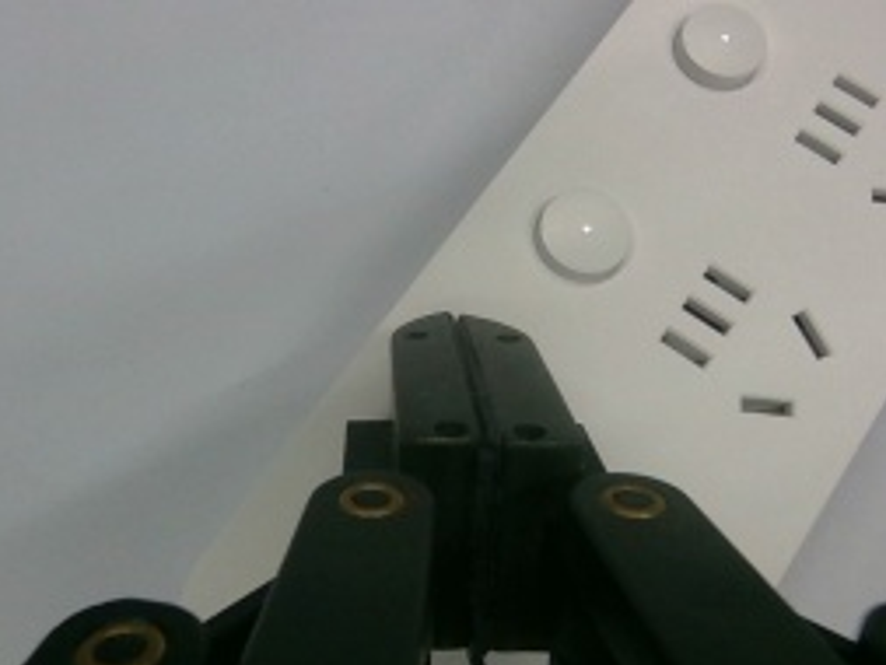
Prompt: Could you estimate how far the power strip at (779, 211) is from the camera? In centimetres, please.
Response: About 12.3 centimetres

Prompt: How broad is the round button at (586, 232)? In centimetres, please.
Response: About 1.6 centimetres

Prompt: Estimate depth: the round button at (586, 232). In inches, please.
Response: About 4.8 inches

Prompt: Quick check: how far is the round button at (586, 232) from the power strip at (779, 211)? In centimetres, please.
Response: About 3.2 centimetres

